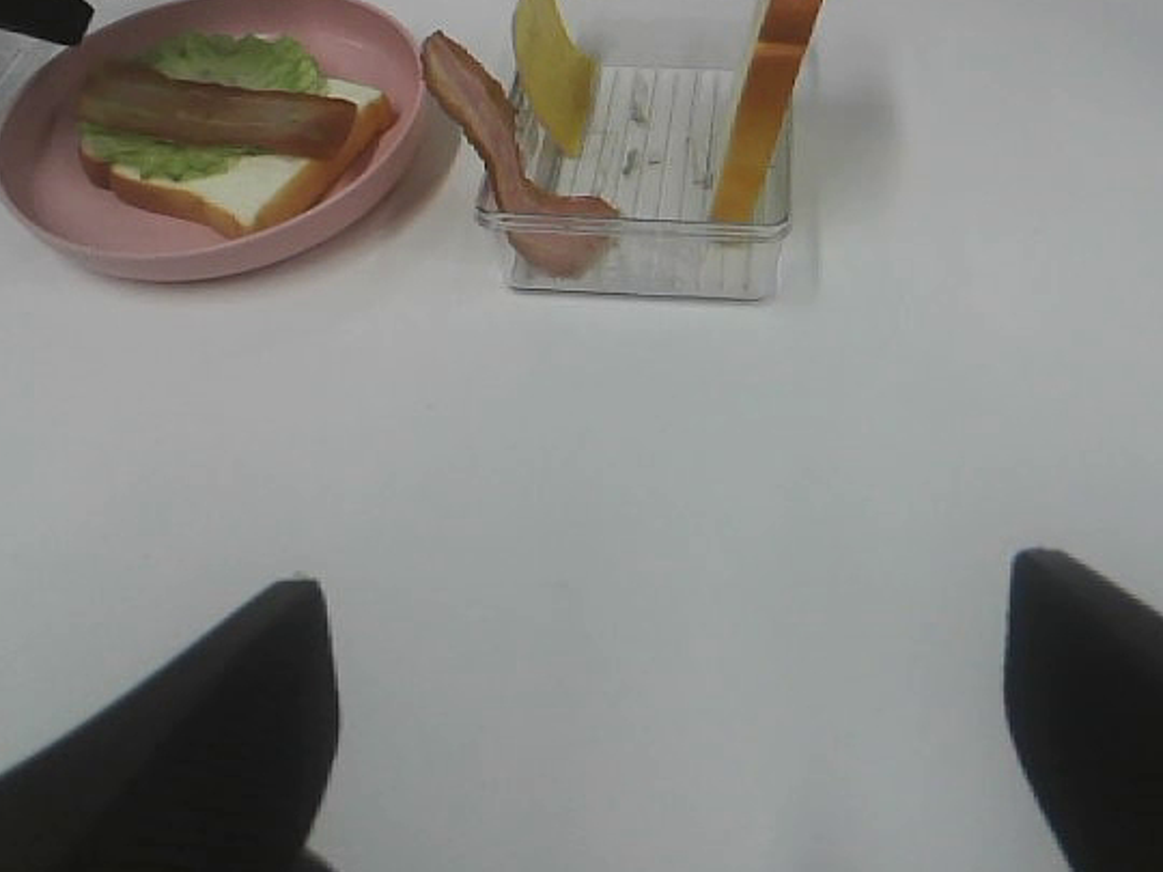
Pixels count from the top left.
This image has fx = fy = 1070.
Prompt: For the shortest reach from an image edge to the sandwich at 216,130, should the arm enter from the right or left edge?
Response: Left

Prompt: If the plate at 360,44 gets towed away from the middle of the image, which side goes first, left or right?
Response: Left

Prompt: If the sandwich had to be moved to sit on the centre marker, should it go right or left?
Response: Right

